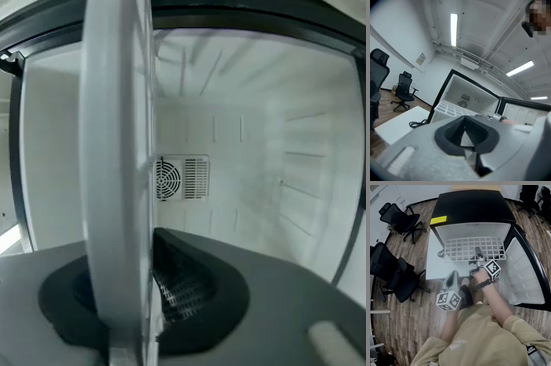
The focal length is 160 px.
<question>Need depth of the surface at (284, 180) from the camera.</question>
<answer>I'd estimate 35.7 centimetres.</answer>
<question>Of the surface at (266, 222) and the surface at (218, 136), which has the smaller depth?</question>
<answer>The surface at (218, 136) is nearer.</answer>
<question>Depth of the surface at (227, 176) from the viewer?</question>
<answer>The depth is 37.5 centimetres.</answer>
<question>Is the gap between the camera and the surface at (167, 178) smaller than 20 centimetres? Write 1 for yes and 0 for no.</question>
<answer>0</answer>
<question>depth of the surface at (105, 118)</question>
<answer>About 4.1 centimetres from the camera.</answer>
